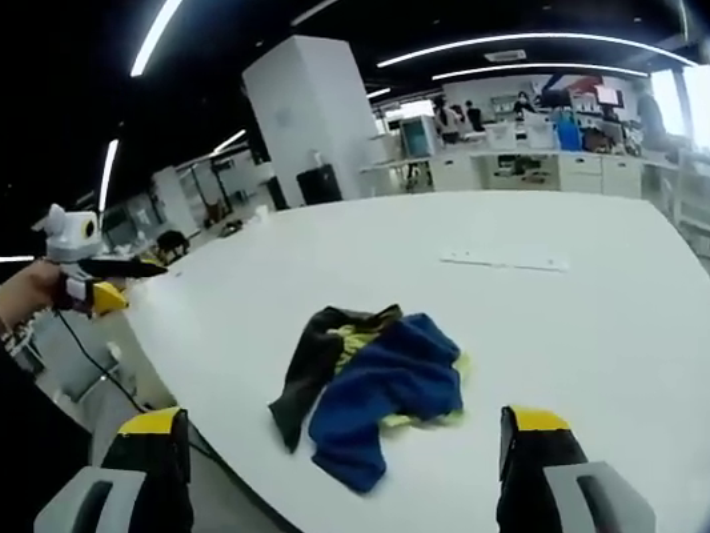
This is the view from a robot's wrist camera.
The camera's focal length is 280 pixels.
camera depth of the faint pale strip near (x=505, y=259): 55.2 cm
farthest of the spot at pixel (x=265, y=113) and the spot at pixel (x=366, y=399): the spot at pixel (x=265, y=113)
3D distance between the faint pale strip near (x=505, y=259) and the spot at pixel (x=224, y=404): 61.7 cm
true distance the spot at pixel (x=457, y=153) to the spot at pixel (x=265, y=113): 233.1 cm
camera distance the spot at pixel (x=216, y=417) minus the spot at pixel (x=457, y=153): -182.6 cm
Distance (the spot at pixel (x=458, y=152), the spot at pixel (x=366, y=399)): 242.4 cm
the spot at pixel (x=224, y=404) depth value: 38.7 cm
